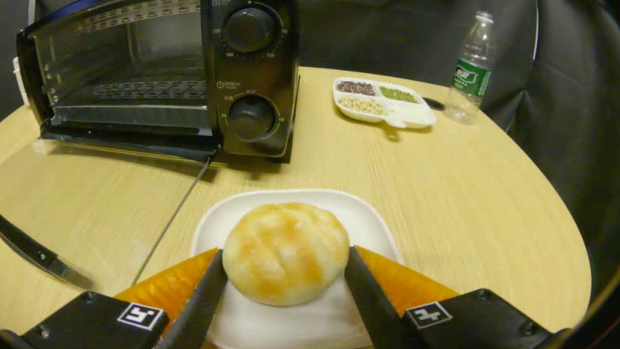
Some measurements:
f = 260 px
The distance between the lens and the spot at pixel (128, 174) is 8.3 inches.
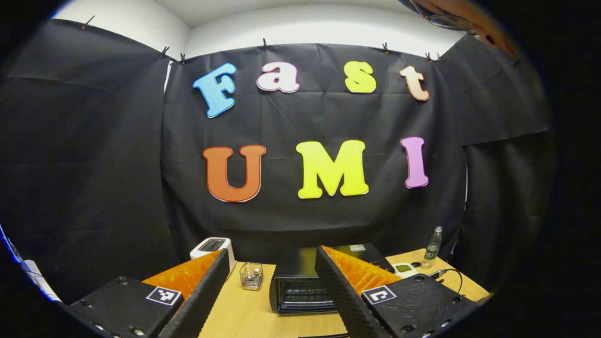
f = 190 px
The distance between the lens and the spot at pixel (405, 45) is 38.7 inches.
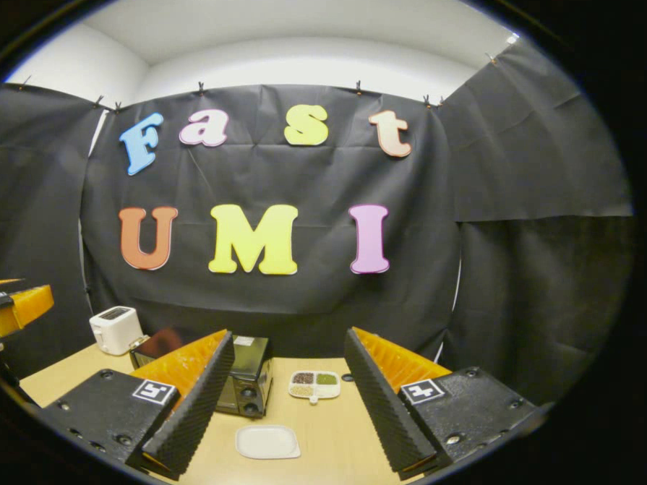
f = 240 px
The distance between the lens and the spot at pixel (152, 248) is 31.1 inches.
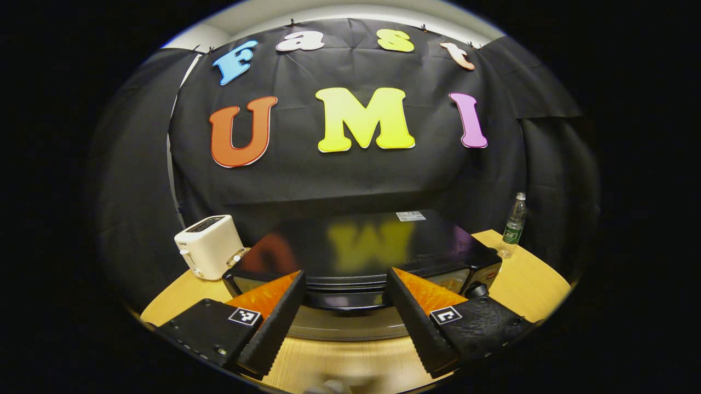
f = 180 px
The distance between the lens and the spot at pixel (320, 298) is 5.2 inches.
